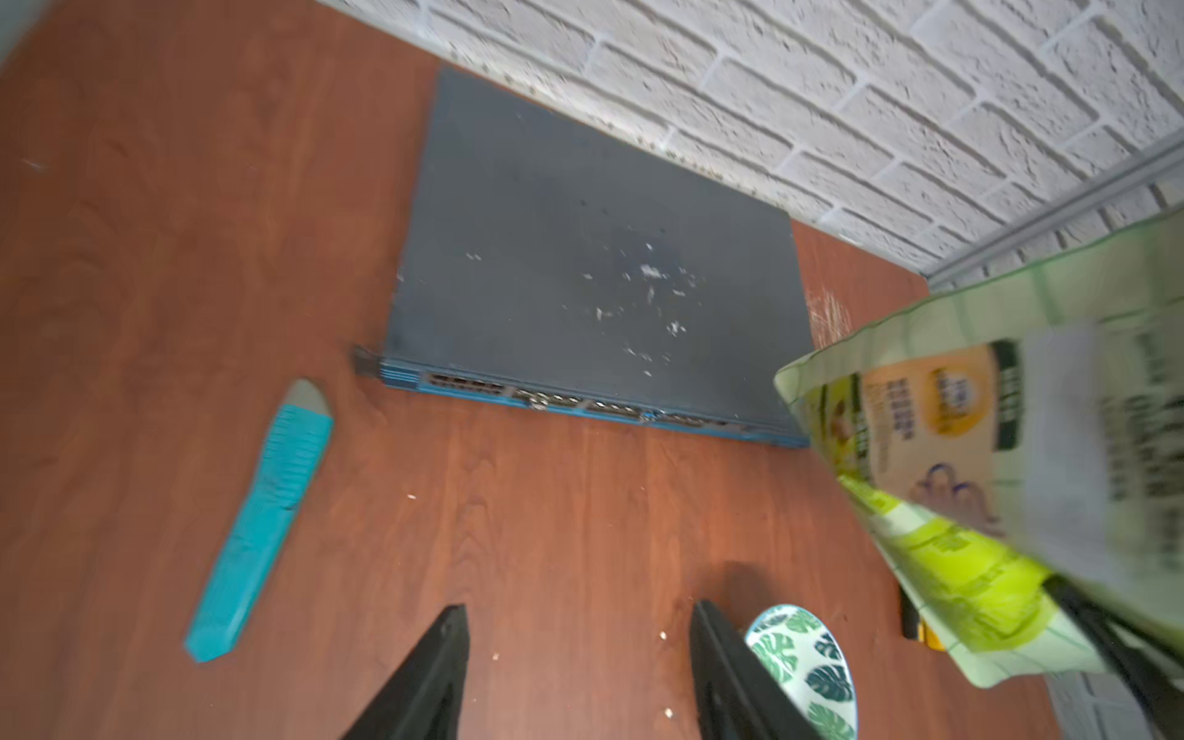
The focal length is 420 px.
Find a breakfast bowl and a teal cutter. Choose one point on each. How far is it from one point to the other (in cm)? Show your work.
Breakfast bowl: pixel (808, 667), depth ~ 35.3 cm
Teal cutter: pixel (261, 514), depth ~ 25.8 cm
Difference in the image plane ~ 42.0 cm
Depth difference = 35.3 - 25.8 = 9.5 cm
Total distance = sqrt(difference in the image plane**2 + depth difference**2) = sqrt(42.0**2 + 9.5**2) = 43.1 cm
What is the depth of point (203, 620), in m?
0.236
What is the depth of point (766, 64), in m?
0.467
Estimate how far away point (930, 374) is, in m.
0.187
